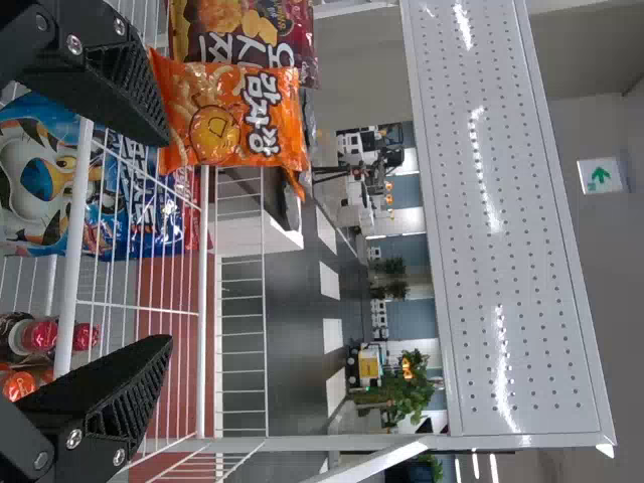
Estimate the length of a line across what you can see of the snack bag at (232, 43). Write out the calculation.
Real size ≈ 22.0 cm
Opposite edges: (172, 43), (313, 43)
Size in the image = 313 - 172 = 141 px
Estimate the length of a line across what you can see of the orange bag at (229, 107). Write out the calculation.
Real size ≈ 13.8 cm
Opposite edges: (228, 65), (231, 165)
Size in the image = sqrt((231 - 228)^2 + (165 - 65)^2) = 100 px
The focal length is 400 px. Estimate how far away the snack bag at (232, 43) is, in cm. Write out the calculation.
Distance from the camera = focal length * real size / size in the image = 400 * 22.0 / 141 = 62.4 cm
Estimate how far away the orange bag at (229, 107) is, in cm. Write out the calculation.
Distance from the camera = focal length * real size / size in the image = 400 * 13.8 / 100 = 55.2 cm
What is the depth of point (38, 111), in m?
0.534
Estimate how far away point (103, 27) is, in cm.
10.6
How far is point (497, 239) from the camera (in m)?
0.546
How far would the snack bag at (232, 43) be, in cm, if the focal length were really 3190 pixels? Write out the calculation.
Distance from the camera = focal length * real size / size in the image = 3190 * 22.0 / 141 = 497.7 cm
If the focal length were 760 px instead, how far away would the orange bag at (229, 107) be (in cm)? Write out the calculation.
Distance from the camera = focal length * real size / size in the image = 760 * 13.8 / 100 = 104.9 cm
